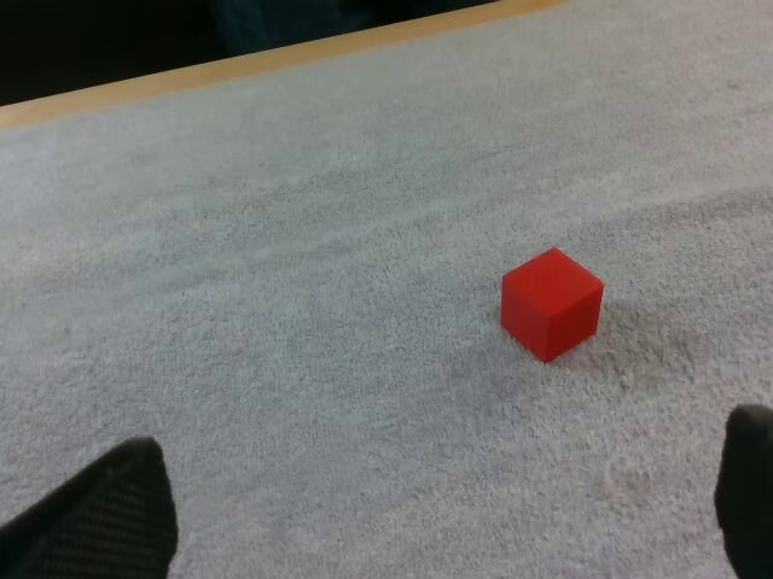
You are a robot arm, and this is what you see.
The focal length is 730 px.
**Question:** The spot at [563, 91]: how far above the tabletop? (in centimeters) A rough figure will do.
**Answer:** The spot at [563, 91] is 0 cm above the tabletop.

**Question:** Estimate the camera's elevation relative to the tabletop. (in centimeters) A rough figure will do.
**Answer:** The lens's height over the tabletop is 32 cm.

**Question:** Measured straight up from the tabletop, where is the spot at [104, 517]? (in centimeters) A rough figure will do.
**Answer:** The spot at [104, 517] is 25 cm above the tabletop.

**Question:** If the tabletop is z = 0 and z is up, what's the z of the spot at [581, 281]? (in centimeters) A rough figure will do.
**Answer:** Relative to the tabletop, the height of the spot at [581, 281] is 4 cm.

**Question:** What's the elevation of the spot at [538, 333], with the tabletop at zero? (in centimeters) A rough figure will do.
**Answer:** Measured up from the tabletop, the spot at [538, 333] is at 2 cm.

